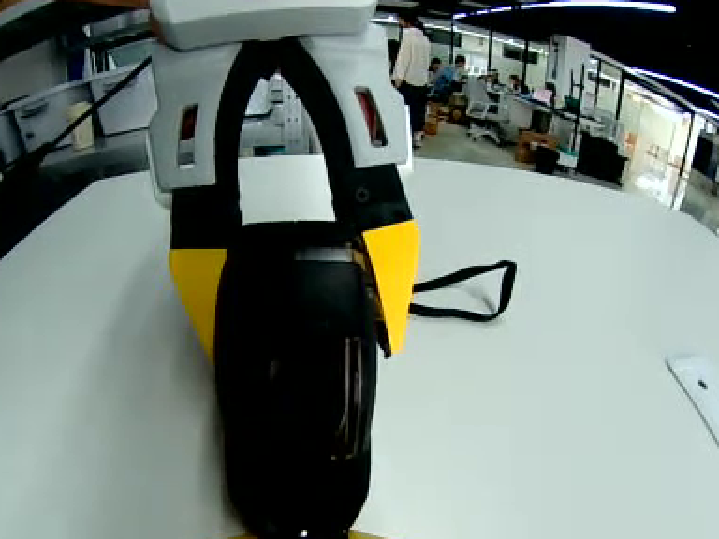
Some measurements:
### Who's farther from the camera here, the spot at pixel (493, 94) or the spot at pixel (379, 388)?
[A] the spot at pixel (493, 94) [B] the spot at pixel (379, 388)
A

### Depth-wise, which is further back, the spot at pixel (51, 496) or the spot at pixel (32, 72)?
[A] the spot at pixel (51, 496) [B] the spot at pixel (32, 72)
B

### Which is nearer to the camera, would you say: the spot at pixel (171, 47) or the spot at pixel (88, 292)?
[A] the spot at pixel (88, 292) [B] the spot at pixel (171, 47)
B

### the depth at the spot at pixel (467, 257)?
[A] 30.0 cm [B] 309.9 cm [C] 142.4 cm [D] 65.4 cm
A

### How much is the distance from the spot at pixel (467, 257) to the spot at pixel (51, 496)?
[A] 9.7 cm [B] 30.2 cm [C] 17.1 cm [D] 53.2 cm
B

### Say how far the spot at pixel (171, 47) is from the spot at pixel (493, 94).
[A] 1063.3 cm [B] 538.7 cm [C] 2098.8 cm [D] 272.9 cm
B

